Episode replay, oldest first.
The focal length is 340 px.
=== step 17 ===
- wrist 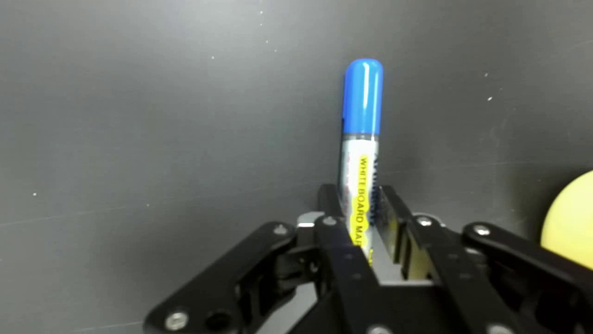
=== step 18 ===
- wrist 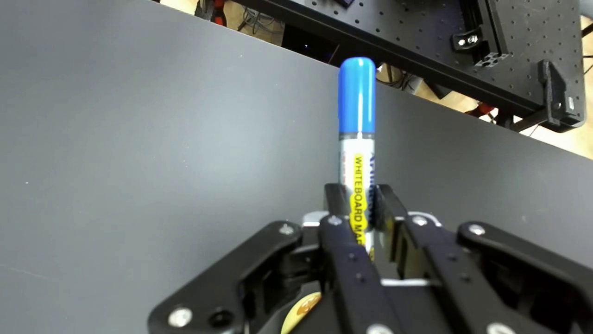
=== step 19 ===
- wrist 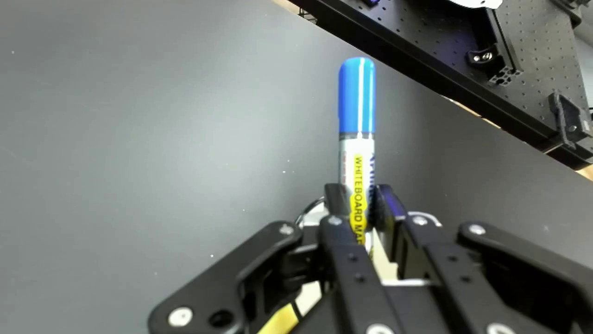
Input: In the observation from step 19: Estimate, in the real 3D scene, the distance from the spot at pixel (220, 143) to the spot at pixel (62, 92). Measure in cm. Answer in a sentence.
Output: I get 12.8 cm.
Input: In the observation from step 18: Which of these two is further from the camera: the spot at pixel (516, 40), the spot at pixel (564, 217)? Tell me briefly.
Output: Probably the spot at pixel (516, 40).
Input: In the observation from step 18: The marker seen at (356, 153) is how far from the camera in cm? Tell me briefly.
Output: Roughly 16.7 cm.
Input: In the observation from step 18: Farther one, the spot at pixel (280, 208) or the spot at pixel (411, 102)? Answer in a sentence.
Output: The farther one is the spot at pixel (411, 102).
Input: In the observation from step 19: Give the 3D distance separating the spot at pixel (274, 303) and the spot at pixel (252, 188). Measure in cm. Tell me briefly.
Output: Roughly 17.4 cm in a straight line.
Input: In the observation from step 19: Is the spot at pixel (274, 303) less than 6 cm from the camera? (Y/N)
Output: N.
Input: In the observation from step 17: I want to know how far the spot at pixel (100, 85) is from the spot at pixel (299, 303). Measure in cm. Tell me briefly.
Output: About 14.9 cm apart.
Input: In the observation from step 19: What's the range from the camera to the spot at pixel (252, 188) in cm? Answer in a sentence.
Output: The depth is 28.5 cm.
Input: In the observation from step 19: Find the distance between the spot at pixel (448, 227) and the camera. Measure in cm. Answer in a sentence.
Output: Its depth is about 33.4 cm.
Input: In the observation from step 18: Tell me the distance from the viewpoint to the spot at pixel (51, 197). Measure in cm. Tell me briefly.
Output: Somewhere near 30.5 cm.
